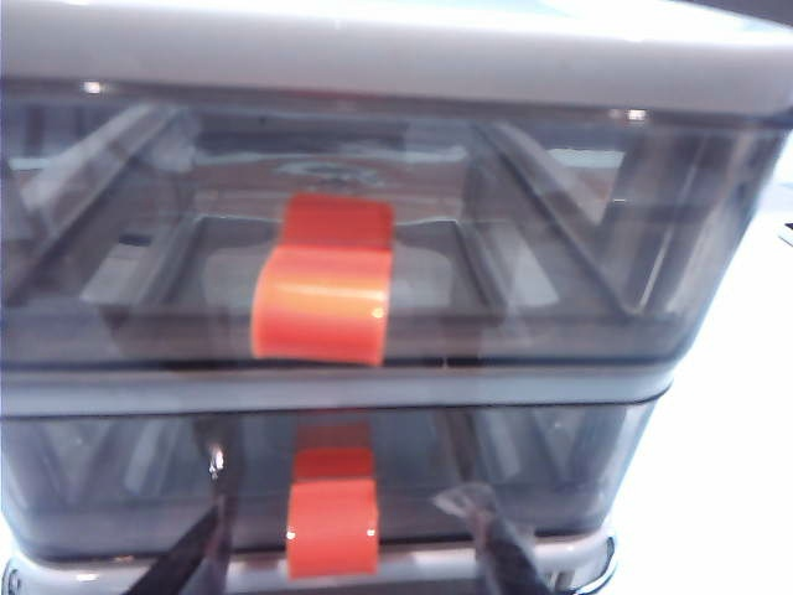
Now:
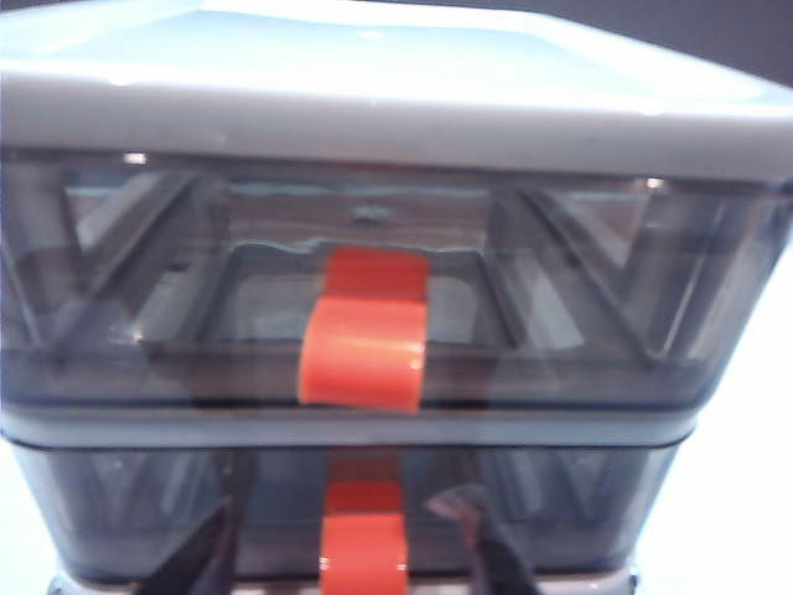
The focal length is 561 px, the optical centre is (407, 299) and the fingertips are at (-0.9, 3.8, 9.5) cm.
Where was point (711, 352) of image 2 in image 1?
[690, 304]
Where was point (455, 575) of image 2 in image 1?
[430, 542]
